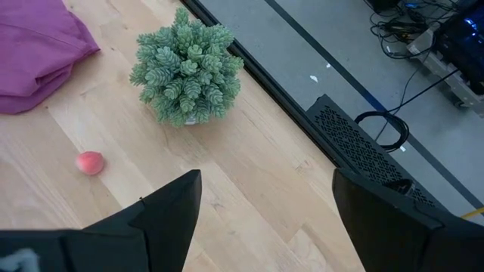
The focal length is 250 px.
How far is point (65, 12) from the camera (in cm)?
40.9
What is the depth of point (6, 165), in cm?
33.3
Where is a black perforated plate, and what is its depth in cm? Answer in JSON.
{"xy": [365, 157], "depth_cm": 80.6}
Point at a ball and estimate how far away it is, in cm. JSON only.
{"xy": [89, 162], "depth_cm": 33.4}
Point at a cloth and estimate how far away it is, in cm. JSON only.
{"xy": [48, 41], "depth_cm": 37.1}
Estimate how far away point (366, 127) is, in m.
1.545
